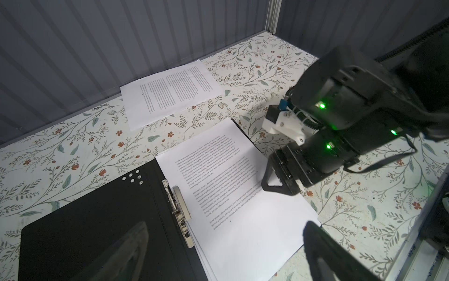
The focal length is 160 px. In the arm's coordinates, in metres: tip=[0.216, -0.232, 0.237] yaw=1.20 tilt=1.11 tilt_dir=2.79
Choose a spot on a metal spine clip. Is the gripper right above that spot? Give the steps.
Metal spine clip: pixel (176, 202)
Where the gripper would land: (228, 254)
Gap right in the picture ≈ -0.101 m
Gap up in the picture ≈ 0.082 m
Picture right, in the arm's axes = (cos(yaw), sin(yaw)) = (cos(1.20), sin(1.20)) = (0.362, 0.932)
Picture up, in the arm's axes = (-sin(yaw), cos(yaw)) = (-0.932, 0.362)
Move = gap right × picture right + gap up × picture up = -0.101 × (0.362, 0.932) + 0.082 × (-0.932, 0.362) = (-0.113, -0.064) m
New position = tip + move = (0.216, -0.232) + (-0.113, -0.064) = (0.103, -0.296) m
Distance to move = √((-0.113)² + (-0.064)²) = 0.130 m
Lined up (within 0.02 m)? 0.130 ≥ 0.02, so no
